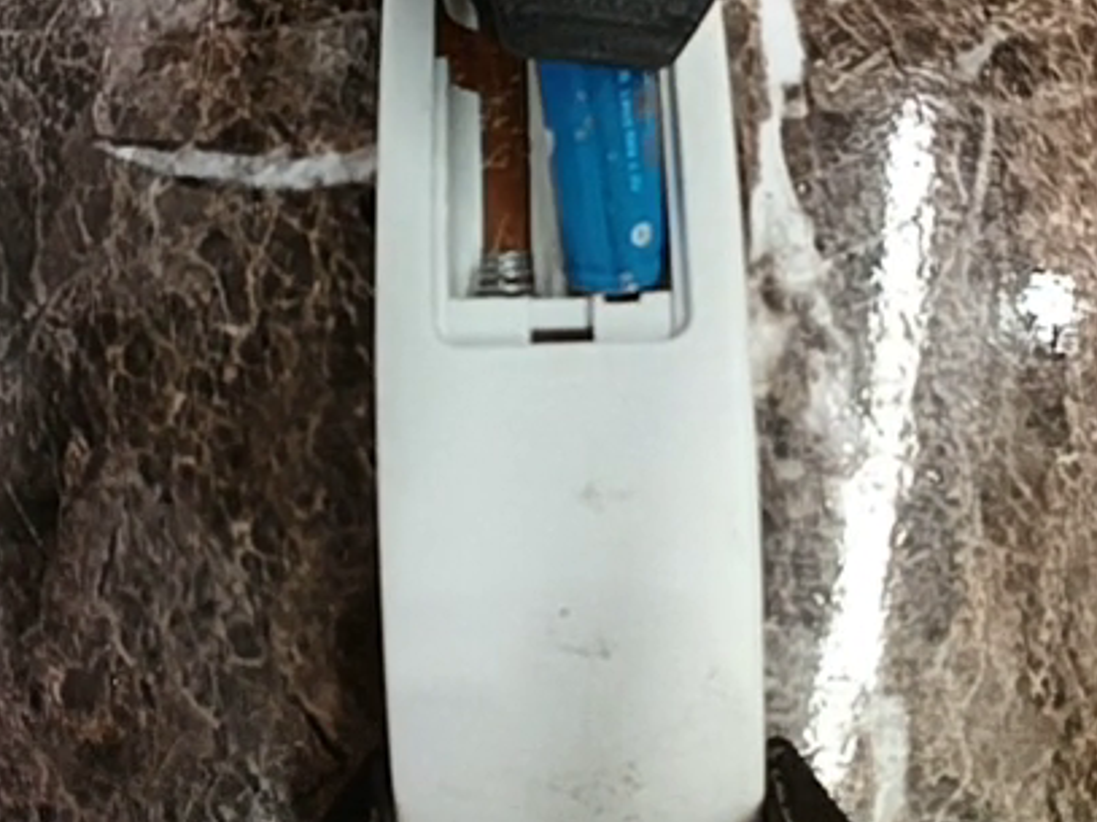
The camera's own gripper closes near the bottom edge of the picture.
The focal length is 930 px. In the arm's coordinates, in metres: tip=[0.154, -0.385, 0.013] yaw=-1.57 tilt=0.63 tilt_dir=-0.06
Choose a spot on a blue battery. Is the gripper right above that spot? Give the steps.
Blue battery: at (599, 109)
Spot straight below the gripper: (584, 785)
Gap right in the picture ~ 0.002 m
Gap up in the picture ~ 0.068 m
Picture right, in the arm's axes = (cos(yaw), sin(yaw)) = (cos(-1.57), sin(-1.57)) = (0.001, -1.000)
Picture up, in the arm's axes = (-sin(yaw), cos(yaw)) = (1.000, 0.001)
Move = gap right * picture right + gap up * picture up = 0.002 * (0.001, -1.000) + 0.068 * (1.000, 0.001) = (0.068, -0.002) m
Goal = tip + move = (0.154, -0.385) + (0.068, -0.002) = (0.222, -0.387) m
Length of the move = sqrt(0.068**2 + (-0.002)**2) = 0.068 m
Lined up (within 0.02 m)? 0.068 >= 0.02, so no
